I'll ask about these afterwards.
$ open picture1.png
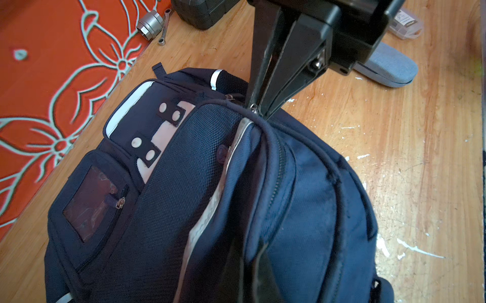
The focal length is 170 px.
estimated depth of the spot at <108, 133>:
28.2 cm
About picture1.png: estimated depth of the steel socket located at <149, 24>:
44.4 cm
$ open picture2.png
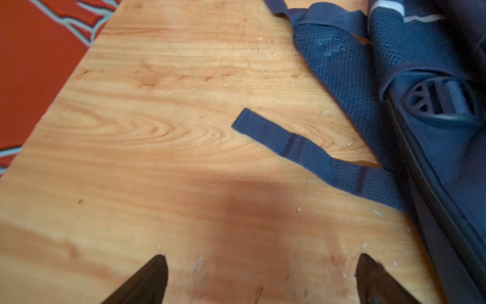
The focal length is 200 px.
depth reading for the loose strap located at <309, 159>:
16.9 cm
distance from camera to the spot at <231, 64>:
23.4 cm
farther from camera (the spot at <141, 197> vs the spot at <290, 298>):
The spot at <141, 197>
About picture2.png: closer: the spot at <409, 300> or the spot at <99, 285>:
The spot at <409, 300>
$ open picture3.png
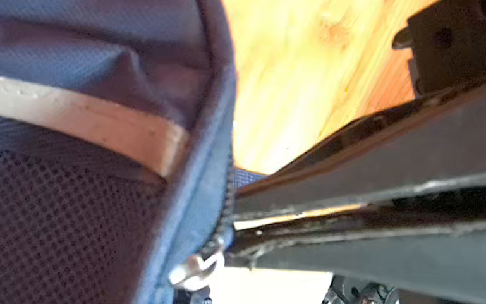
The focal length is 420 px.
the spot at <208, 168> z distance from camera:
8.2 cm
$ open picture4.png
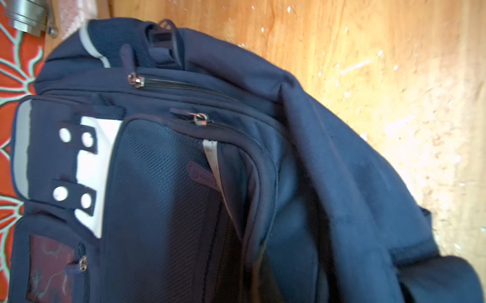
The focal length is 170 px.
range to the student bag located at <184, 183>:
11.6 cm
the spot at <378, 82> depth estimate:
12.7 cm
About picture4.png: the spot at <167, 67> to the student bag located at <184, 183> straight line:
9.9 cm
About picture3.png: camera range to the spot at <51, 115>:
8.1 cm
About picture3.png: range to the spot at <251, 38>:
35.2 cm
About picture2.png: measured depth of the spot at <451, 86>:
11.7 cm
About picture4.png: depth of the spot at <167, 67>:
15.0 cm
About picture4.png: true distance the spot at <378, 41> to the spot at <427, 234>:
12.4 cm
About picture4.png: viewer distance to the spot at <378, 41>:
12.7 cm
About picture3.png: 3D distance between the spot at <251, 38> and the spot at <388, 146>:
25.5 cm
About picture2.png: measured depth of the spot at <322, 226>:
14.9 cm
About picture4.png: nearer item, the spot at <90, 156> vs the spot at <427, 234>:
The spot at <427, 234>
